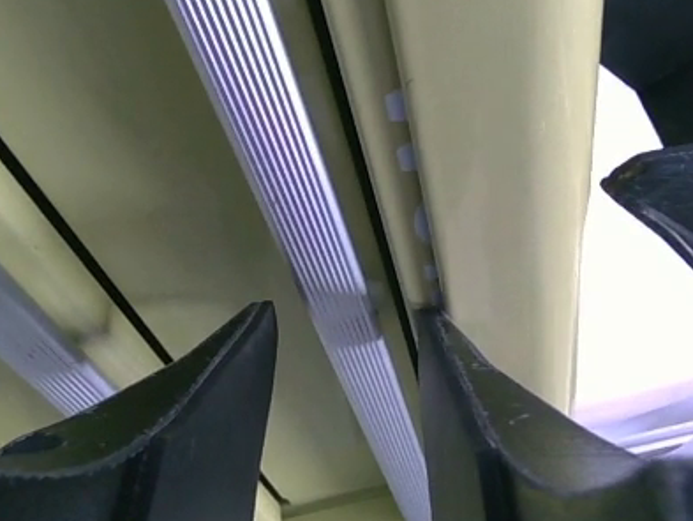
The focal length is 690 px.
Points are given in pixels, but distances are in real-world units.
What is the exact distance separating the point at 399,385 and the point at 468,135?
0.254 feet

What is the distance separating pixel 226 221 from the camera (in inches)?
6.03

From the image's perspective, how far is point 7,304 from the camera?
0.140 metres

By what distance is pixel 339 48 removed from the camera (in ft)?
0.336

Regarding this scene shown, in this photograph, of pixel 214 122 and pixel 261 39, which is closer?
pixel 261 39

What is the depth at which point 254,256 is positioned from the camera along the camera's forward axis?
16.1 centimetres

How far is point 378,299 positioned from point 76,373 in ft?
0.232

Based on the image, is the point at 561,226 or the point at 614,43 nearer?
the point at 561,226

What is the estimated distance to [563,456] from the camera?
72 millimetres

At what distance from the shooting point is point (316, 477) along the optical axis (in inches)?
9.20

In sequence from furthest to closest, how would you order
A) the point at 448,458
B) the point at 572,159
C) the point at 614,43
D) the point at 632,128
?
the point at 632,128, the point at 614,43, the point at 572,159, the point at 448,458

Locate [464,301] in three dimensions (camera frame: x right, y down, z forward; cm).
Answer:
(2.4, 0.8, 14.1)

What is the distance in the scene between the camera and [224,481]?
0.337 feet

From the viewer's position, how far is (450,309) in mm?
143

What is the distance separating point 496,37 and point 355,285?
2.43 inches

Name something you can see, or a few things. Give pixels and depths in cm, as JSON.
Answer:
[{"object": "ribbed silver drawer strip", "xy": [253, 112], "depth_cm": 11.2}]

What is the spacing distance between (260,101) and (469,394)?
5.6 cm

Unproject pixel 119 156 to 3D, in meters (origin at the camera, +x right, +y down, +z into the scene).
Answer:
(-0.046, -0.021, 0.140)
